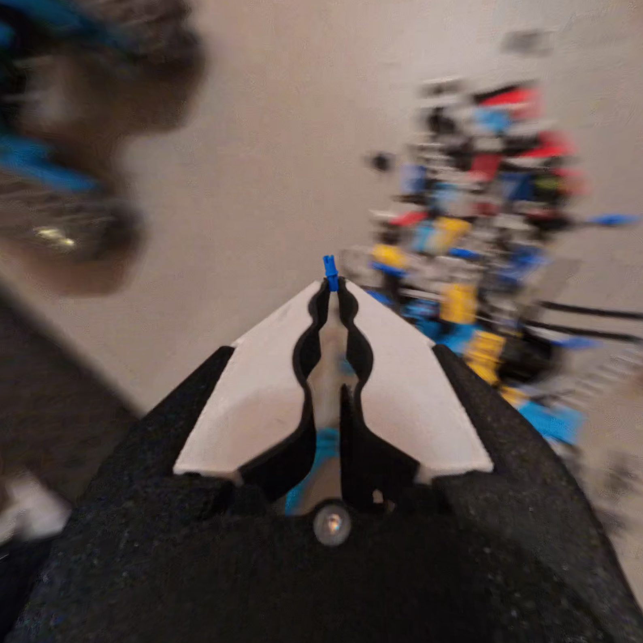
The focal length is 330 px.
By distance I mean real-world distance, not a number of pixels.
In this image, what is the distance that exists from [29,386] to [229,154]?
21.5cm

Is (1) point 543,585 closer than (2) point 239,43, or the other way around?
(1) point 543,585

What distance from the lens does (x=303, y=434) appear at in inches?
2.80

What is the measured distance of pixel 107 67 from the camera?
0.700 ft

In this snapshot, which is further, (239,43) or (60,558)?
(239,43)

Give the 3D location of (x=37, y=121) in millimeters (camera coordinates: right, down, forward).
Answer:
(-191, -136, 228)

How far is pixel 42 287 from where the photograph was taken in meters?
0.25

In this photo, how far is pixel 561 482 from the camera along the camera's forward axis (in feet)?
0.20

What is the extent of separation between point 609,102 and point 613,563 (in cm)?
22.8

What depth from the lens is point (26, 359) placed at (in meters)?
0.24

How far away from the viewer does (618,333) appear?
19.0 centimetres

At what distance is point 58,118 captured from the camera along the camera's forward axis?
226 millimetres

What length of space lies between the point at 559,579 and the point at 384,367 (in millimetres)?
51

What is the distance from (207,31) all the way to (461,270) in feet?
0.69

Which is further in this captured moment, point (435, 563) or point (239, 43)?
point (239, 43)

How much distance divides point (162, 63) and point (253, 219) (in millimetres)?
107

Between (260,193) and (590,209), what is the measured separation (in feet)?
0.65

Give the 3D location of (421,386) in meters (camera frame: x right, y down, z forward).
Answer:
(0.025, 0.016, 0.081)

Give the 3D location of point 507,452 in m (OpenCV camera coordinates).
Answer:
(0.038, 0.026, 0.065)

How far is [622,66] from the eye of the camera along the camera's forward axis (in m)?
0.16

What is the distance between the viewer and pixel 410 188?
0.19 m
